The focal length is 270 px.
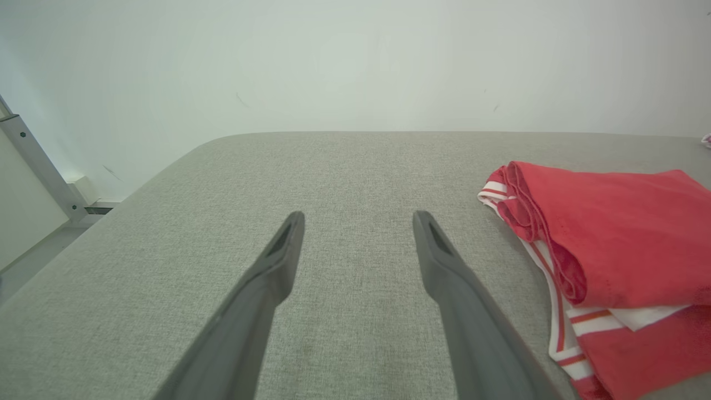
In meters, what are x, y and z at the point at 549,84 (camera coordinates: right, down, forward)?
(0.415, -0.278, 0.569)

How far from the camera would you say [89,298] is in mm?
213

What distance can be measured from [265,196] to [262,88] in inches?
16.97

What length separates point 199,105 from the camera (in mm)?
650

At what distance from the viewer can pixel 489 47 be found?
1.779 ft

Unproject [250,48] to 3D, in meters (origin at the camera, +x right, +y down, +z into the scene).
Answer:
(-0.231, -0.356, 0.572)

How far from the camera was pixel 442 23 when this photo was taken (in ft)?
1.723

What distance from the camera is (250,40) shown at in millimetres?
564

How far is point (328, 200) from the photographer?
0.943 ft

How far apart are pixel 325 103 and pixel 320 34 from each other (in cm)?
13.8

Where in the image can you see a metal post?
(33,161)

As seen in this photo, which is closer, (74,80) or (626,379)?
(626,379)

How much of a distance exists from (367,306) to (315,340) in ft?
0.138

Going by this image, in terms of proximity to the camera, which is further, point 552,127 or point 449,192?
point 552,127

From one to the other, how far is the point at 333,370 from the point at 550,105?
0.705 meters

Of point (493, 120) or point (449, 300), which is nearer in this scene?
point (449, 300)

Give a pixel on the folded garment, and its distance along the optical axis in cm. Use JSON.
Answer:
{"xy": [611, 250], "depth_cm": 17.4}

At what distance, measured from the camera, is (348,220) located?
0.262 m

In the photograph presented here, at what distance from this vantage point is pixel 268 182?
1.074ft
